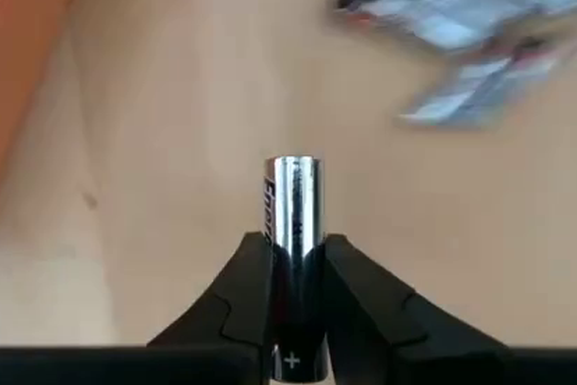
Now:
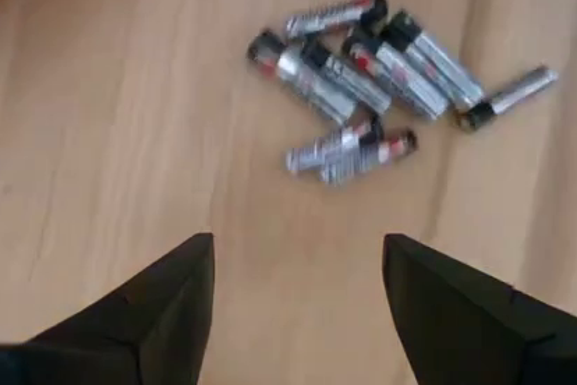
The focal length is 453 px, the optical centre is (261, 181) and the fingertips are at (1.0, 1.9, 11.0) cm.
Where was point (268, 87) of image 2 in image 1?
[360, 40]
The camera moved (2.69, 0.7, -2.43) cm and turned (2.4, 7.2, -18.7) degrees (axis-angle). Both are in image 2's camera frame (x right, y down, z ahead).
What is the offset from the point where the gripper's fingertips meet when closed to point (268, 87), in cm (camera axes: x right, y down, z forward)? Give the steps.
Match in image 1: (360, 40)
Lens distortion: small
Without the rotation = (360, 40) rotated by (-2.4, -7.2, 18.7) degrees = (337, 92)
Disparity in x = 337 - 268 = 69 px
Pixels from centre = 337 - 261 = 76 px
Depth = (focal length × move right - pixels from centre × move ahead) / disparity = (453 × 2.69 - 76 × (-2.43)) / 69 = (1218.57 - (-184.68)) / 69 = 1403.25 / 69 = 20.3 cm
Right of the camera = (x - centre x) × depth / focal length = (268 - 261) × 20.3 / 453 = 0.3 cm
Down from the camera = (y - centre y) × depth / focal length = (87 - 181) × 20.3 / 453 = -4.2 cm
From the fingertips = (right, down, depth) - fingertips = (0.3, -4.2, 20.3) - (1.0, 1.9, 11.0) = (-0.7, -6.1, 9.3) cm
Would closing now pinch that exact spot? no
